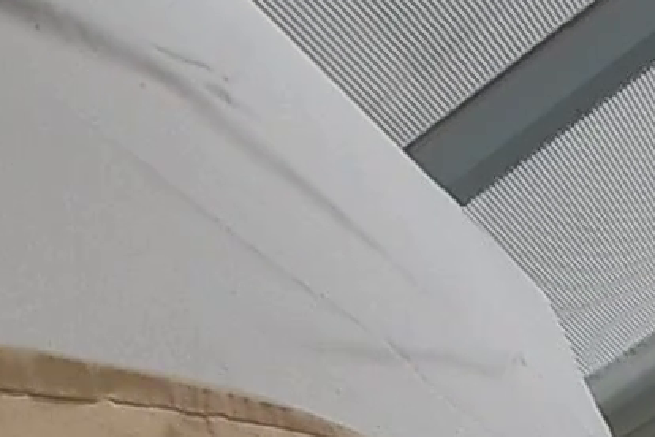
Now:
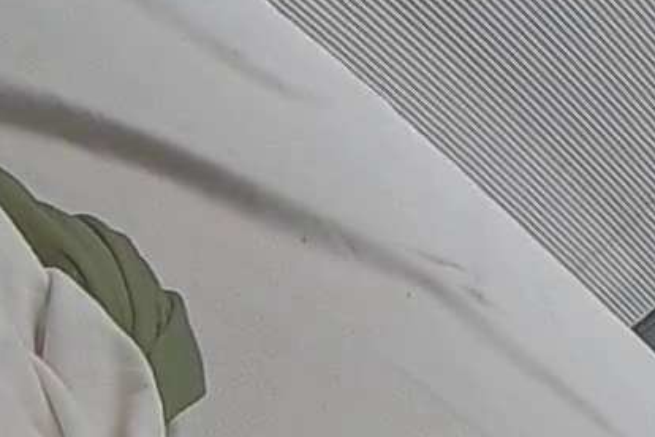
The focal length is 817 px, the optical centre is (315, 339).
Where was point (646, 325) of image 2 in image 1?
[418, 141]
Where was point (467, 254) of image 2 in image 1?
[221, 55]
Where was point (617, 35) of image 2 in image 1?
out of view
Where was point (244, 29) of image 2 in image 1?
out of view
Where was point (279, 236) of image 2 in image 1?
[12, 22]
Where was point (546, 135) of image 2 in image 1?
out of view
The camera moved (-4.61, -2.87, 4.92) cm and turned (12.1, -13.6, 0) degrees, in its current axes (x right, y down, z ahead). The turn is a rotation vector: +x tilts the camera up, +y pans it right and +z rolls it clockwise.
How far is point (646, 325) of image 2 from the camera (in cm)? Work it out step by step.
Match in image 1: (418, 141)
Lens distortion: too large to triangulate
Estimated depth ~ 142.7 cm
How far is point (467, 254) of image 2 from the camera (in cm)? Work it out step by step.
Match in image 1: (221, 55)
Lens distortion: too large to triangulate
Estimated depth ~ 77.2 cm
